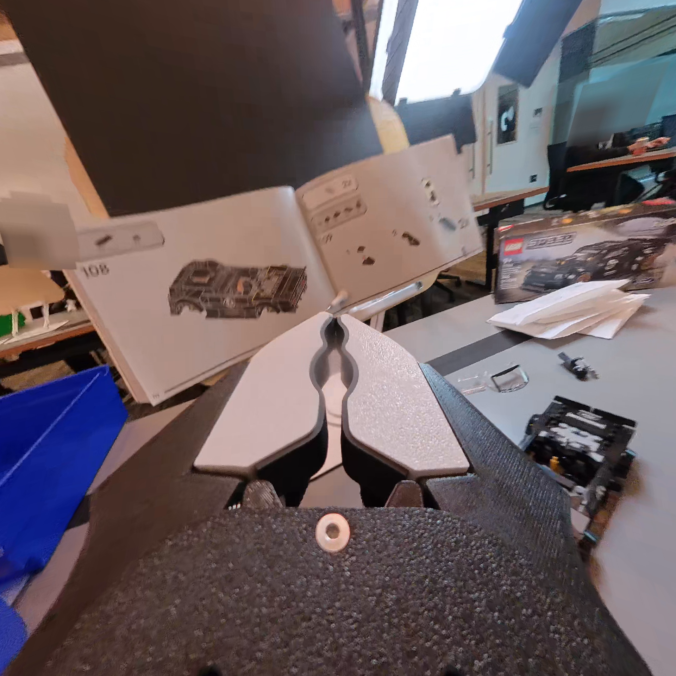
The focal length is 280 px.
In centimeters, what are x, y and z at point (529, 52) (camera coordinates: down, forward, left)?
(-43.2, 42.9, -28.9)

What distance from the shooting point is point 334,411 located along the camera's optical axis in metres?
0.392

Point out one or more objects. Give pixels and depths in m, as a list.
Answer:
- partly built black lego car (581, 450): 0.242 m
- open instruction booklet (256, 263): 0.241 m

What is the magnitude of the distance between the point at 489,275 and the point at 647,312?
6.710 ft

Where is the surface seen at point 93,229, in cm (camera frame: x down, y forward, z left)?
(-7.1, 18.4, 15.8)

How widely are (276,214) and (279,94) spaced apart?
0.414ft

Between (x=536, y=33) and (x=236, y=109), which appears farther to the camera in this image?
(x=536, y=33)

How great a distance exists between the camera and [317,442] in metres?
0.070

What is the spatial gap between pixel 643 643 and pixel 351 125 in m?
0.466

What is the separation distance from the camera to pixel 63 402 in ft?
1.573

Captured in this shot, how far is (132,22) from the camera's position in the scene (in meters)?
0.217

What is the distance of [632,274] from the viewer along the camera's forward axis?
1.680 feet

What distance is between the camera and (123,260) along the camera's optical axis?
7.61 inches

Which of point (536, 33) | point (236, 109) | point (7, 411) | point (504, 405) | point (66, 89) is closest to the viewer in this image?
point (66, 89)

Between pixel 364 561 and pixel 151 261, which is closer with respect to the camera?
pixel 364 561

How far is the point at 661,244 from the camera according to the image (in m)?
0.476

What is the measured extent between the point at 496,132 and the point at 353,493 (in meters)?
6.378

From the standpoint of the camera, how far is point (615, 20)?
4.123 meters
